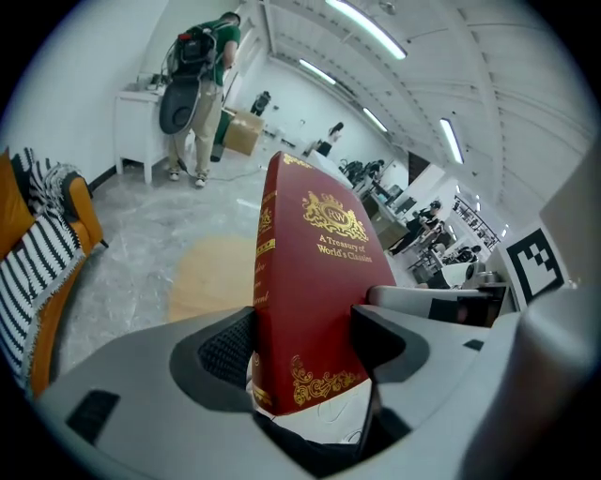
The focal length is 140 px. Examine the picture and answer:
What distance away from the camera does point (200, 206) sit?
1123mm

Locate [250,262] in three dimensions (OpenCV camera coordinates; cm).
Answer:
(-22.2, 10.2, 57.0)

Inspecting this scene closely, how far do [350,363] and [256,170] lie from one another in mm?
2539

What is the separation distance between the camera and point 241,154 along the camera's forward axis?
2.268m

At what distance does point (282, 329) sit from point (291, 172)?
5.25 inches

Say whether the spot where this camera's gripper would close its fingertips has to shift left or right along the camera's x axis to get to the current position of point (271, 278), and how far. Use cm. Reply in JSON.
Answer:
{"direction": "left", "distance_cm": 2.7}

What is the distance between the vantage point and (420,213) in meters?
2.447

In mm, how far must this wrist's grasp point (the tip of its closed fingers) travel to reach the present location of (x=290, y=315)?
38

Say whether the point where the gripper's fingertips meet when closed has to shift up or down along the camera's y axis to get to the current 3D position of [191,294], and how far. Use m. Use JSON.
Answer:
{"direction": "down", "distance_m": 0.127}

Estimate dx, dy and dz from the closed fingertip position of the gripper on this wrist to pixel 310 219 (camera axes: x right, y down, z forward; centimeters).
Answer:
(-0.2, -6.9, 0.7)

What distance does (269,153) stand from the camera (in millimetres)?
3033

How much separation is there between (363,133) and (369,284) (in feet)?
19.907

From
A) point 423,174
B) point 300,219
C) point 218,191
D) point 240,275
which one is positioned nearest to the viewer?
point 300,219

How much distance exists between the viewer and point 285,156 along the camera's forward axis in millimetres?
142

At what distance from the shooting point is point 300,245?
0.103 meters

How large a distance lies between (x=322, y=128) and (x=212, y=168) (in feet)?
14.439

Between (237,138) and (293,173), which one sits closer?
(293,173)

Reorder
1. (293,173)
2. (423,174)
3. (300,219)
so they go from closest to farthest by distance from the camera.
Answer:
(300,219)
(293,173)
(423,174)

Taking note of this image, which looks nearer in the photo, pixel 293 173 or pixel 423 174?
pixel 293 173

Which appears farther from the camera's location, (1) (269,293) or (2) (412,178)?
(2) (412,178)

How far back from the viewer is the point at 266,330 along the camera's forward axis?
70mm

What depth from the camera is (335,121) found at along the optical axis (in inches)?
159.21

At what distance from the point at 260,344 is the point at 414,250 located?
5345 mm

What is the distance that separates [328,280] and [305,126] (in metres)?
5.664

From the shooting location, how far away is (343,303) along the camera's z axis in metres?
0.097

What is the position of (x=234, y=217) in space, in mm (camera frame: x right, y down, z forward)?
(-659, -200, 1275)

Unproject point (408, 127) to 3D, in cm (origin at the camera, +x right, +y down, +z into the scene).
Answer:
(301.7, -319.9, 284.2)
